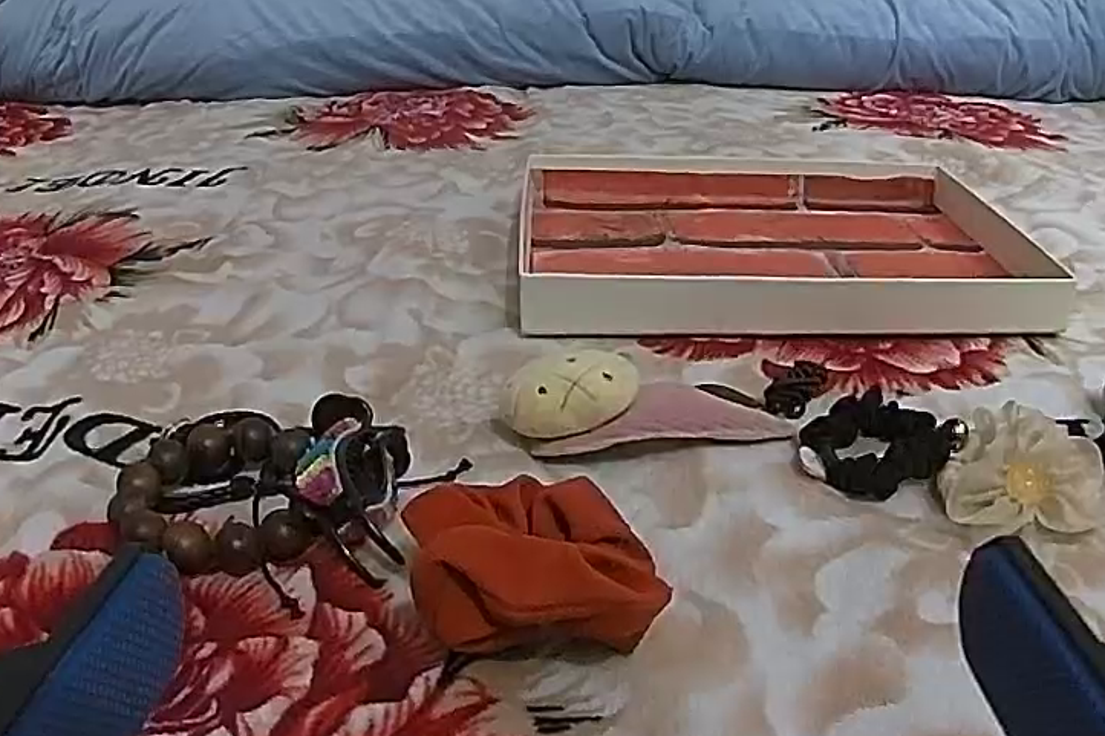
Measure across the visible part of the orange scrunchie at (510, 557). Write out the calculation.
Real size ≈ 7.1 cm
Edge pixels: (410, 564), (652, 564)
Apparent size = 652 - 410 = 242 px
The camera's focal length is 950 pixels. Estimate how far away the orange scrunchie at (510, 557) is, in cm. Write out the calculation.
Depth = focal length × real size / apparent size = 950 × 7.1 / 242 = 27.9 cm
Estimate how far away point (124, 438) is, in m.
0.41
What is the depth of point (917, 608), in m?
0.30
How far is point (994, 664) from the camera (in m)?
0.10
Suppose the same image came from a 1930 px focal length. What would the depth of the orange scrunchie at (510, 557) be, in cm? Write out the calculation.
Depth = focal length × real size / apparent size = 1930 × 7.1 / 242 = 56.6 cm
